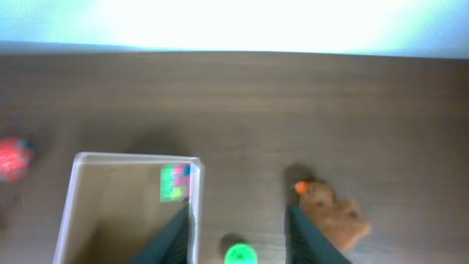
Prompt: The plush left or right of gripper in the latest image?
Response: Right.

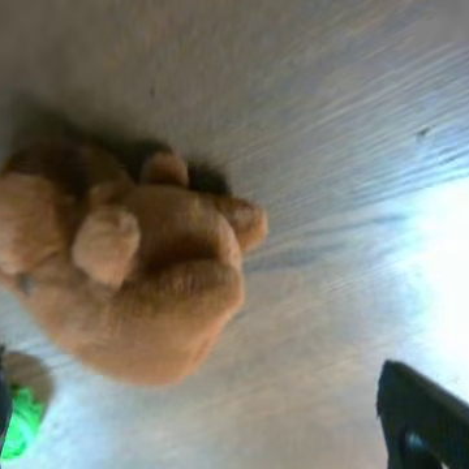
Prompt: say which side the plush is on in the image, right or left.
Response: Left.

